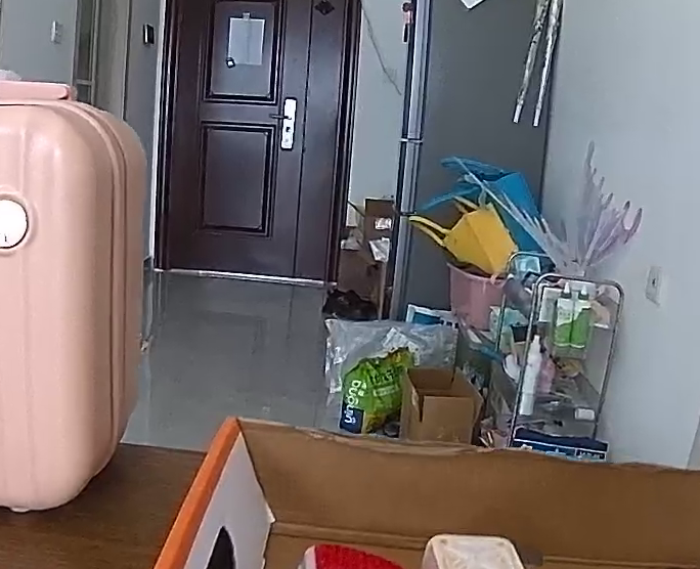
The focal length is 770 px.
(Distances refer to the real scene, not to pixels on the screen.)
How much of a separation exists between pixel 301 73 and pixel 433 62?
1787 millimetres

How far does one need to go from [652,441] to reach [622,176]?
2.584 ft

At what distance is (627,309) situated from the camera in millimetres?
1923

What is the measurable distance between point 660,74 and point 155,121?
332.1 cm

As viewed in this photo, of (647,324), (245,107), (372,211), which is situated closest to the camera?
(647,324)

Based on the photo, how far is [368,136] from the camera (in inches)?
179.79

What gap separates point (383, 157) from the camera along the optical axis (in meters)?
4.591

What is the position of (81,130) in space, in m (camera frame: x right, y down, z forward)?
(-0.133, -0.081, 0.367)

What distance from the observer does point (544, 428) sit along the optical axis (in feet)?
6.503

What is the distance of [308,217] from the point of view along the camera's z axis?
4664 mm

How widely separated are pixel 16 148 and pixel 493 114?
2707 millimetres

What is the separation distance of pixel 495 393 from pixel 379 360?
48.7 cm

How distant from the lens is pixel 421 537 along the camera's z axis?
42.3 cm

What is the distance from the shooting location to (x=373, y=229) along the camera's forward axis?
4.058 m

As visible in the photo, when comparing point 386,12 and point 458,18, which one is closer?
point 458,18

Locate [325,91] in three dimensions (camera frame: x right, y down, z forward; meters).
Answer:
(-0.123, -1.162, 4.513)

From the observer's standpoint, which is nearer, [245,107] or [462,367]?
[462,367]

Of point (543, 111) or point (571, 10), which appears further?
point (543, 111)

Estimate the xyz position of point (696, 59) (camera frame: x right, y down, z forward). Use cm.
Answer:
(80.3, -53.9, 159.5)

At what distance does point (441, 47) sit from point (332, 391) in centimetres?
136.5

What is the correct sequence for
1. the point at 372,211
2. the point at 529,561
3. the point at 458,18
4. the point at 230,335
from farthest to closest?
the point at 372,211 → the point at 230,335 → the point at 458,18 → the point at 529,561

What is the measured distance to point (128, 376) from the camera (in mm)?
466

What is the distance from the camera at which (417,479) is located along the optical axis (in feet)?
1.369
